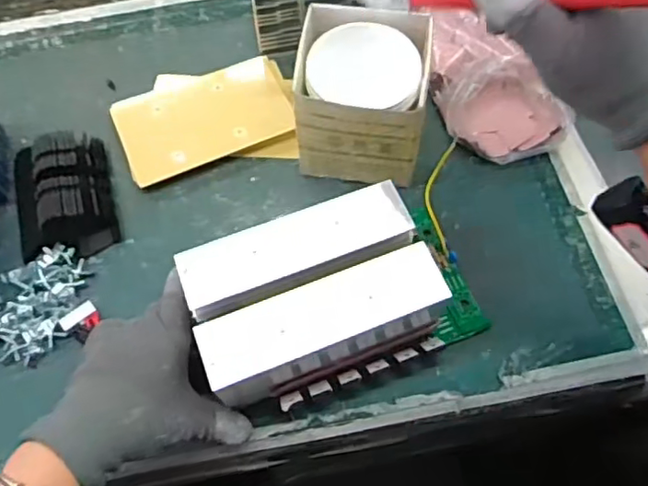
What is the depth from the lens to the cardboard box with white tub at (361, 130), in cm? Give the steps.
Edge pixels: (362, 6), (362, 182)
Real span parallel to the image plane: about 15.5 cm
Span in the image = 182 - 6 = 176 px
Focal length: about 590 px
Distance = focal length * real span / span in the image = 590 * 15.5 / 176 = 52.0 cm
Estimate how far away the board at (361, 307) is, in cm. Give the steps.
Edge pixels: (197, 384), (469, 290)
Real span parallel to the image plane: about 21.8 cm
Span in the image = sqrt((469 - 197)^2 + (384 - 290)^2) = 288 px
Distance = focal length * real span / span in the image = 590 * 21.8 / 288 = 44.7 cm
